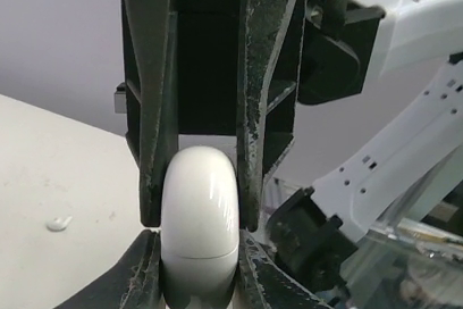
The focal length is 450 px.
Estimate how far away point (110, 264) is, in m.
0.50
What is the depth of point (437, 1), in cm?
30.8
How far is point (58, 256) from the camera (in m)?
0.48
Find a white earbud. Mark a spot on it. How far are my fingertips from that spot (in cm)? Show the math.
Where the fingertips would meet: pixel (200, 240), depth ≈ 14.9 cm
White earbud: pixel (201, 213), depth ≈ 11.1 cm
Ahead = object depth - fingertip depth = 11.1 - 14.9 = -3.8 cm
Right of the fingertips ≈ 0.0 cm
Down from the fingertips ≈ -1.1 cm
Total distance = √(ahead² + right² + down²) = √((-3.8)² + 0.0² + (-1.1)²) = 4.0 cm
